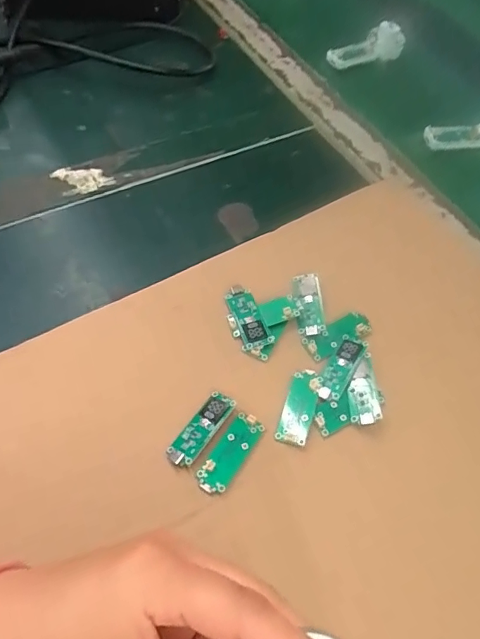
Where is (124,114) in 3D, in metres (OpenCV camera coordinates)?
(-0.107, -0.190, 0.466)

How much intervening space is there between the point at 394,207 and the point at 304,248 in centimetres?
9.2

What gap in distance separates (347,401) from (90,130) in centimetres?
32.7

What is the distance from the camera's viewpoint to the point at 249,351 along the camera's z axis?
334 mm

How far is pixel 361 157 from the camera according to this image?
1.493 feet

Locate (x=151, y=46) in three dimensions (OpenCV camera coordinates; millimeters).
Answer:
(-90, -279, 514)

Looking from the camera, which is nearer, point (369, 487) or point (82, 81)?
point (369, 487)

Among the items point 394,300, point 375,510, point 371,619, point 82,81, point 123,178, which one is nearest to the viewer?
point 371,619

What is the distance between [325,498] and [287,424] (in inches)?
1.91

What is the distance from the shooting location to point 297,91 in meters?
0.504

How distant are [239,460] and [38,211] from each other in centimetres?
24.9

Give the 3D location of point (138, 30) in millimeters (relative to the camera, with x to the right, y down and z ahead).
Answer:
(-104, -297, 516)

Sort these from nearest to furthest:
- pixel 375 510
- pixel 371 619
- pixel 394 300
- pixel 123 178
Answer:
pixel 371 619
pixel 375 510
pixel 394 300
pixel 123 178

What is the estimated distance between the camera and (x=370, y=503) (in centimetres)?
30.4

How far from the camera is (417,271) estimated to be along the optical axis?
1.280 ft

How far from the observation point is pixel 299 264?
1.228ft

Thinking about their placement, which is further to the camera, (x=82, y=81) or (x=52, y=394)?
(x=82, y=81)

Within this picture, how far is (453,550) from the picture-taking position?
30.3 cm

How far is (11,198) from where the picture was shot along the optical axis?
39.3 centimetres

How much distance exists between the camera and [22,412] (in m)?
0.305

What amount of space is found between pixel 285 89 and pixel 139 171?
0.182 metres

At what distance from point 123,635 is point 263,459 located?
14.1 centimetres
